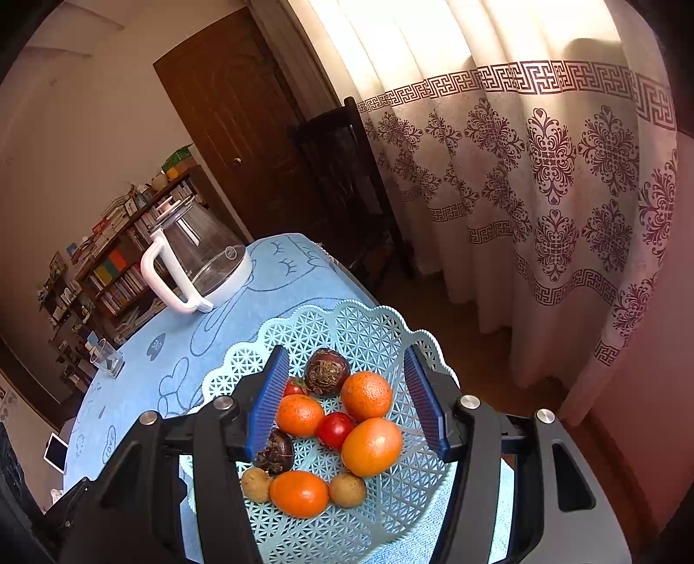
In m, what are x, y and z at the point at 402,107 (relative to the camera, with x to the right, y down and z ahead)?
(0.163, -0.495, 0.618)

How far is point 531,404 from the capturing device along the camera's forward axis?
1.959 ft

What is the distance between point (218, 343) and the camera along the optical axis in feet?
1.128

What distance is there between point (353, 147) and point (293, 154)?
875 millimetres

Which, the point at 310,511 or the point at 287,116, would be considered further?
the point at 287,116

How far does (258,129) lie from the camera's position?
1.629 m

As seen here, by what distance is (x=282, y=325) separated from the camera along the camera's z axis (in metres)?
0.244

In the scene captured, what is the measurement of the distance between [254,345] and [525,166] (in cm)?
48.8

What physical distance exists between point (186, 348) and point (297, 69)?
1.537m

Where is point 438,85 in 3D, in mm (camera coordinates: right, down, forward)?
(201, -423, 424)

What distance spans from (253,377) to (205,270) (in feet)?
1.267

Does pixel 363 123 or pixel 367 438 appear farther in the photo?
pixel 363 123

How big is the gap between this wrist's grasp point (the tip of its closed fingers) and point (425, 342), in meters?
0.066

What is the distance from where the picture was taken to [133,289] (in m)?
1.811

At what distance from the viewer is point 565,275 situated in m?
0.373

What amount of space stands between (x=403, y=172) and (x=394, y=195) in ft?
0.559

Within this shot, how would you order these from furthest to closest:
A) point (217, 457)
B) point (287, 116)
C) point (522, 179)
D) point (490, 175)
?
point (287, 116)
point (490, 175)
point (522, 179)
point (217, 457)

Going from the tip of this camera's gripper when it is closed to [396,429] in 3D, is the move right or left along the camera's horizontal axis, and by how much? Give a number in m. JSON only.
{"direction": "right", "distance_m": 0.032}

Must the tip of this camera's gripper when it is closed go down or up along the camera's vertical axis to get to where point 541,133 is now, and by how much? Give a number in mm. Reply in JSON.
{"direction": "up", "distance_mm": 244}

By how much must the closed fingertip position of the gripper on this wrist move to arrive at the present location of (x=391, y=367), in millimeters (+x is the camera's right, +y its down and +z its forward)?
(36, 29, 71)

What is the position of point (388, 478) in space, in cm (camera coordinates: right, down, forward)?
(3.0, 13.0, 14.2)

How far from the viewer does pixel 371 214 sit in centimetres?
125.2

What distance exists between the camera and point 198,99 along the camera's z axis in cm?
136.9

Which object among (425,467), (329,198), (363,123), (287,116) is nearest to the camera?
(425,467)

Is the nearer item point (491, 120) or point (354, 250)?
point (491, 120)

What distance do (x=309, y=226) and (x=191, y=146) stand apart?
114.6 cm

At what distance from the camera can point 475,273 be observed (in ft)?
2.432
